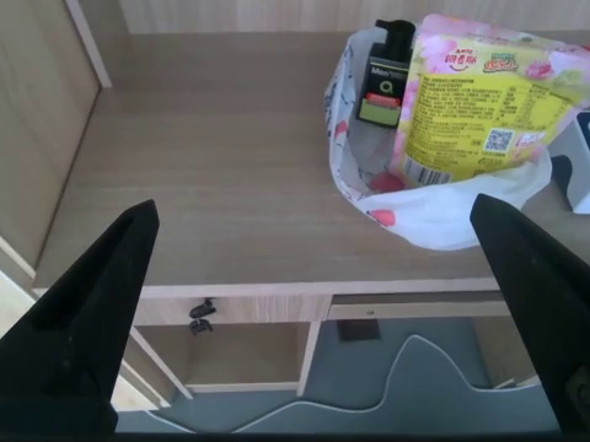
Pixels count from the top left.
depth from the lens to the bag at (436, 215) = 38.4 cm.
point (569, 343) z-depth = 8.8 cm.
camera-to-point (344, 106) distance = 47.7 cm.
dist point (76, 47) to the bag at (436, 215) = 47.3 cm.
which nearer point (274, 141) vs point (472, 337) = Point (274, 141).
